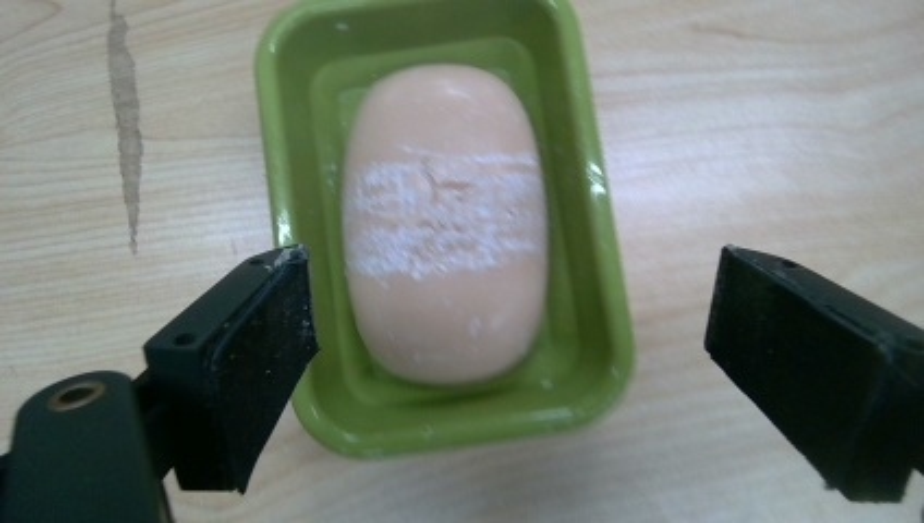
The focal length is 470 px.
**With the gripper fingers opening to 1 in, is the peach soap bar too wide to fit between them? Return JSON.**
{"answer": true}

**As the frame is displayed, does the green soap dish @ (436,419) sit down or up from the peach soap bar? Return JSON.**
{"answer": "down"}

